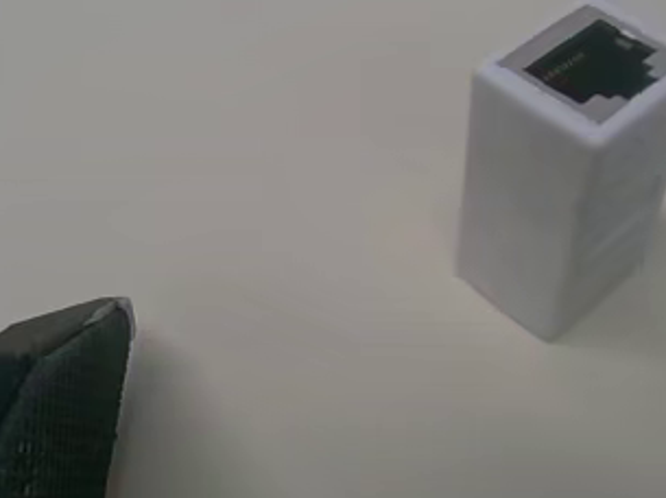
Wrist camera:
Work out how long the white coupler is.
[a] 2.2 in [b] 1.5 in
Answer: [b] 1.5 in
Estimate the distance between the camera and the white coupler.
[a] 1.6 in [b] 0.8 in [c] 3.4 in [d] 0.4 in
Answer: [c] 3.4 in
